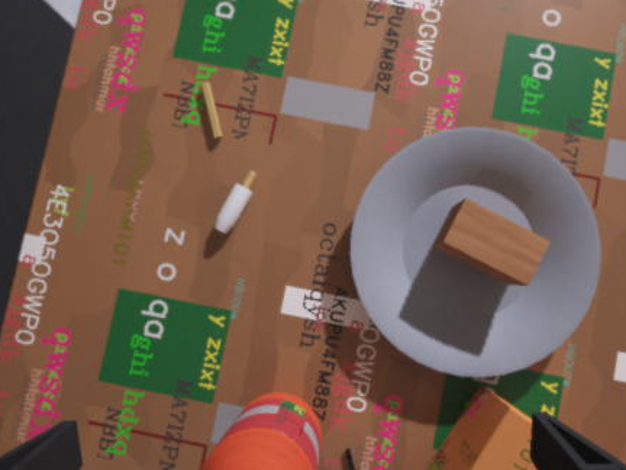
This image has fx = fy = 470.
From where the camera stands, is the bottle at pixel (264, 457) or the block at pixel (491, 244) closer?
the bottle

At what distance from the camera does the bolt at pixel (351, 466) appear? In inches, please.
10.6 inches

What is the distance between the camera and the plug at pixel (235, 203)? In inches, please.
11.0 inches

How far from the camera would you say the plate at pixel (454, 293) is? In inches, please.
10.8 inches

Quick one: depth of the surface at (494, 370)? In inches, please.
10.0 inches

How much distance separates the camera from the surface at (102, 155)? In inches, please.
11.8 inches

